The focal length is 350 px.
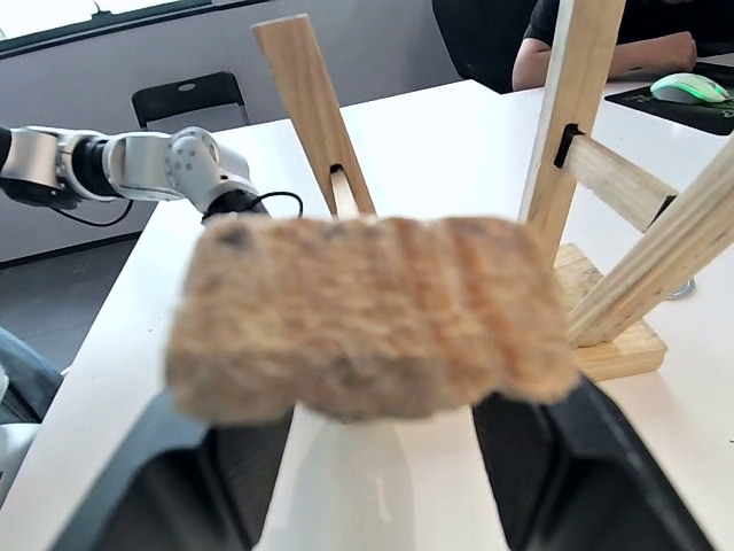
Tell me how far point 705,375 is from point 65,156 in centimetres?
58.2

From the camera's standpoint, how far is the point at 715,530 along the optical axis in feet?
0.59

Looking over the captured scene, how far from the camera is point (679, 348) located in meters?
0.26

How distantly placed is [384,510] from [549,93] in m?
0.26

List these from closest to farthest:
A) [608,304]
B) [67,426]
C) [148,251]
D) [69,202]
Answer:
[608,304] < [67,426] < [69,202] < [148,251]

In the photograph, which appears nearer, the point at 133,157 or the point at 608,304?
the point at 608,304

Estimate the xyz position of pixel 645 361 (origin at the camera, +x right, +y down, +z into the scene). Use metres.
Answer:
(0.190, 0.048, 0.243)

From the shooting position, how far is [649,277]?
0.18 m

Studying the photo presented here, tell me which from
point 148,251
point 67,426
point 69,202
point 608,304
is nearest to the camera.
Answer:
point 608,304

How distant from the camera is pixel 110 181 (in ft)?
1.12

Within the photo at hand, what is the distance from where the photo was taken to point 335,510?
214 millimetres

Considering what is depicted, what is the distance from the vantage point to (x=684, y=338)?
10.41 inches

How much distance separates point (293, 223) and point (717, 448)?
0.29 meters

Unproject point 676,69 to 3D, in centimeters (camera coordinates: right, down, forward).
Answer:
(58.8, -43.3, 66.1)

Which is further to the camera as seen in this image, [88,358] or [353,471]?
[88,358]

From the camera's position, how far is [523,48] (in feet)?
2.59

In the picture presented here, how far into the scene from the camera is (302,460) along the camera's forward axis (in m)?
0.24

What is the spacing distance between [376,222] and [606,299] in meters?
0.20

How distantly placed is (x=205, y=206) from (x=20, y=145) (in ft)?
0.67

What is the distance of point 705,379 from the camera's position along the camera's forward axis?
24.0cm

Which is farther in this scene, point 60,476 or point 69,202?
point 69,202

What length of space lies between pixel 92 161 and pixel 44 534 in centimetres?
32.1

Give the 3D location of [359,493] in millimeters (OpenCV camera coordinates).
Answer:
(-8, 126, 220)
